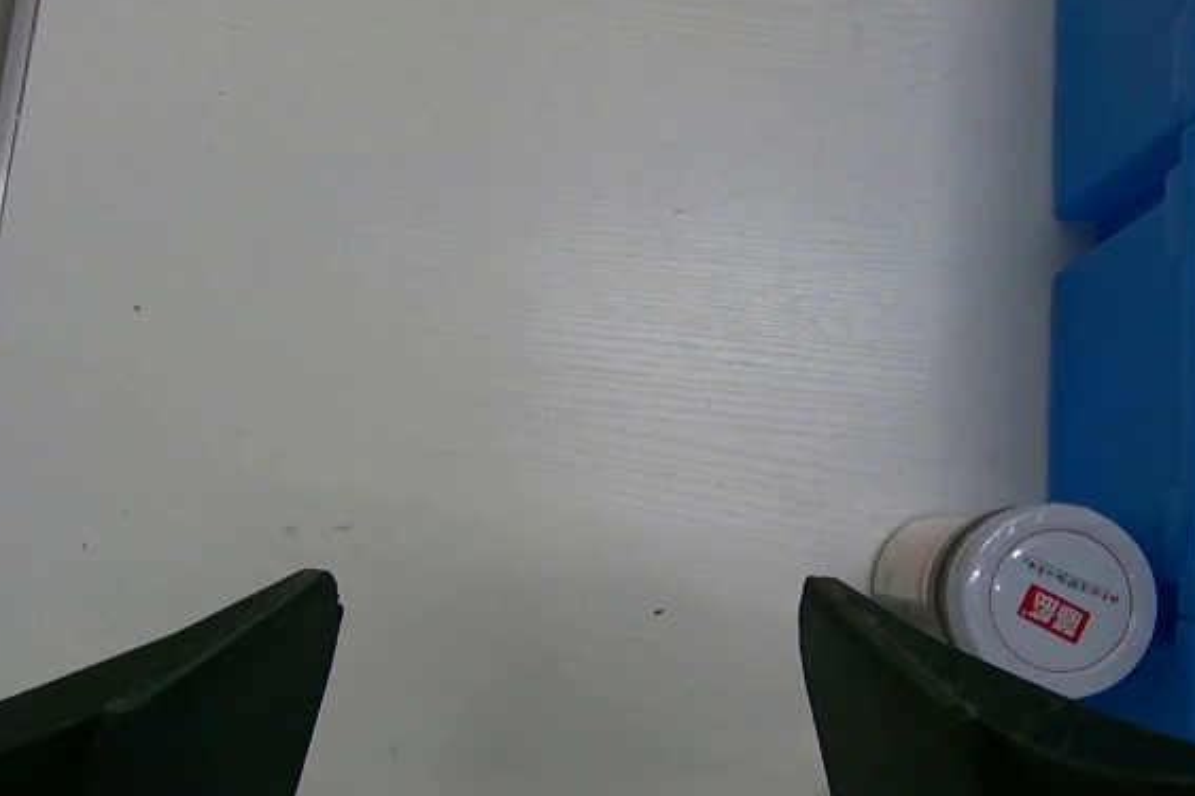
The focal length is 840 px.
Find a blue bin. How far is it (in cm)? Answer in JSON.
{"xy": [1172, 310], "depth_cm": 26.3}
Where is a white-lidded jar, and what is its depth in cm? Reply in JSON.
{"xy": [1041, 589], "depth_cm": 25.6}
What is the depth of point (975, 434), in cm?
35.4
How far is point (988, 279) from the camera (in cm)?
35.7
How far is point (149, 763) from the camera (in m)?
0.090
